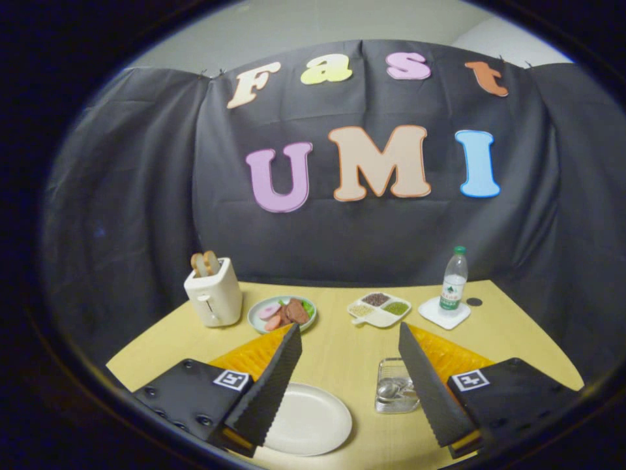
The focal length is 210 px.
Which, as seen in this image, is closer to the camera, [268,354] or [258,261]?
[268,354]

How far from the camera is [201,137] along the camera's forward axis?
890mm

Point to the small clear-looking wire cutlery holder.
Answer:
[392, 375]

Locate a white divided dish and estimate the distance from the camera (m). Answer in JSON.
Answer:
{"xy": [381, 318], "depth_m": 0.506}

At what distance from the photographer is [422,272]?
0.695m

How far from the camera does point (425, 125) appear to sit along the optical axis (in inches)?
23.25

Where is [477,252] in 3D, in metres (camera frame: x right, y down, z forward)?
(0.585, 0.070, 0.600)

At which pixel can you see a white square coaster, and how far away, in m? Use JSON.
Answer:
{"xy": [441, 316], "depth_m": 0.453}

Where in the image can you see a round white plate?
(317, 420)

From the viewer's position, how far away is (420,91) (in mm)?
566

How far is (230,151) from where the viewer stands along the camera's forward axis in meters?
0.845

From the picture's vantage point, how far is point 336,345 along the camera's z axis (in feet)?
1.454

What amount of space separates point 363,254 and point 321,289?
21.0cm

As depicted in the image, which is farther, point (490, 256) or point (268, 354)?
point (490, 256)

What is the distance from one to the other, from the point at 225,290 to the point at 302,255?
35.3 cm

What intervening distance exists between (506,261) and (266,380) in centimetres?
90.0

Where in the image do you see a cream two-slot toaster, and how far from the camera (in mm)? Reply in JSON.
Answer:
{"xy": [215, 297], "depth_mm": 526}

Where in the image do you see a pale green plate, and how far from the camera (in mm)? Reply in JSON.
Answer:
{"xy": [260, 323], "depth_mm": 565}

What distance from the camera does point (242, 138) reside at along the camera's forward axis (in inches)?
32.22

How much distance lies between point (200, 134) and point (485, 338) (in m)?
1.454

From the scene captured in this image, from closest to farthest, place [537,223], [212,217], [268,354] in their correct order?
1. [268,354]
2. [537,223]
3. [212,217]

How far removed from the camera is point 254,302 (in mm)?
697

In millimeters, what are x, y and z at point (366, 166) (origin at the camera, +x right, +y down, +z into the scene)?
(175, -274, 685)
